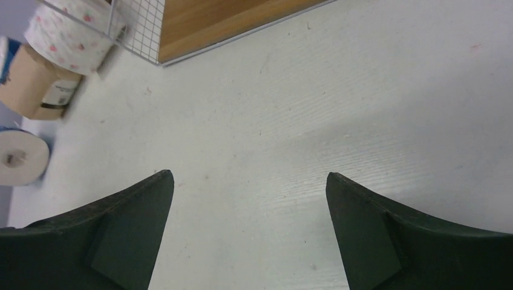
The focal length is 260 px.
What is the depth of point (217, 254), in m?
0.266
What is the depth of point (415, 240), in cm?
6.9
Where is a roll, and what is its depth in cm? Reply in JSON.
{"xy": [23, 148], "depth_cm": 50.5}
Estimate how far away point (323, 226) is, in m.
0.214
